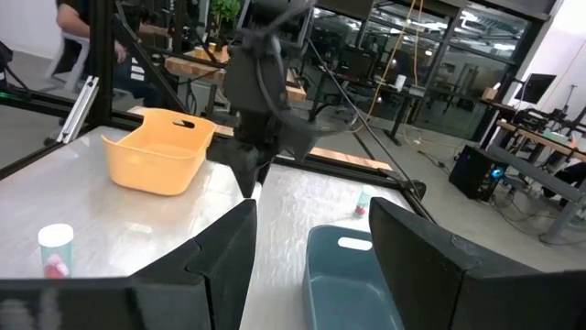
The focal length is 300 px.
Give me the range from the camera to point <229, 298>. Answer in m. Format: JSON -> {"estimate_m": 0.072}
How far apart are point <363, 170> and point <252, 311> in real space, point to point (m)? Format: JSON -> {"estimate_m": 0.532}
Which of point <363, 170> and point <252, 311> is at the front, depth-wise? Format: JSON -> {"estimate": "point <252, 311>"}
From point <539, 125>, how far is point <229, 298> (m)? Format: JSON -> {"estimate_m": 4.021}
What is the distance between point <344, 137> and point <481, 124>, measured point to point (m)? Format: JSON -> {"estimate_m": 2.464}
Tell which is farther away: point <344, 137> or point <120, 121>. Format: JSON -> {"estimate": "point <344, 137>"}
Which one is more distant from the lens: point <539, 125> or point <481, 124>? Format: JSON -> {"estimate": "point <481, 124>"}
